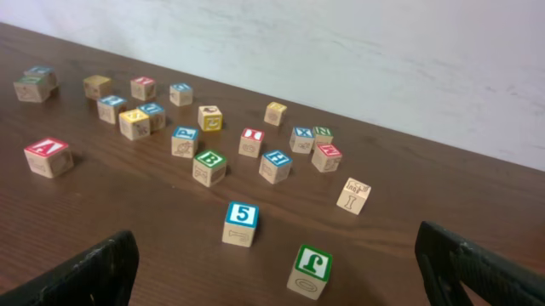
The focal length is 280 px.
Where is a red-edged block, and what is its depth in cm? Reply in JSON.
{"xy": [252, 136], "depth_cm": 39.9}
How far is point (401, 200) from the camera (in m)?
0.392
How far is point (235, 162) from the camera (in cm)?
39.0
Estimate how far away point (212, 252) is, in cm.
26.7
